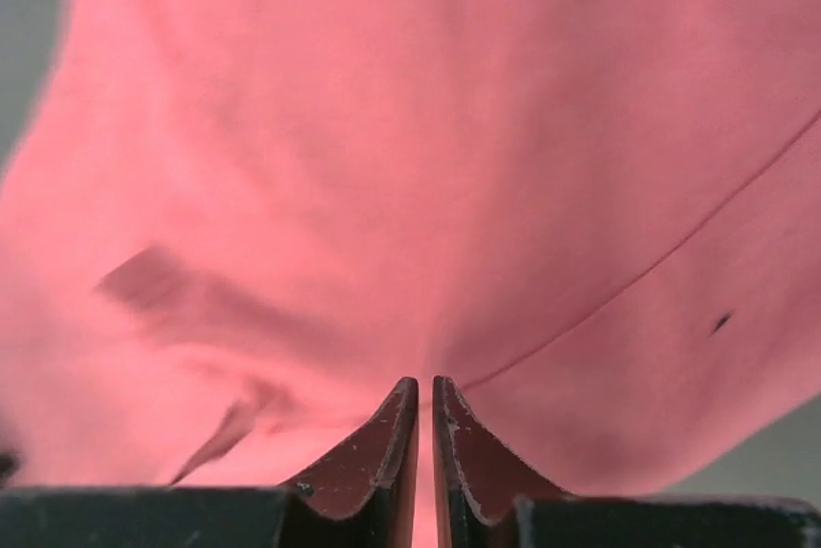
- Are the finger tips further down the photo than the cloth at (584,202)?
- yes
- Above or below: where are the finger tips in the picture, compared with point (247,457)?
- above
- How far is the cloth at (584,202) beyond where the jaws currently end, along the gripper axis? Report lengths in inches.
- 0.9 inches
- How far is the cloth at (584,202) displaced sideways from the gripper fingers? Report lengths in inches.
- 1.5 inches right
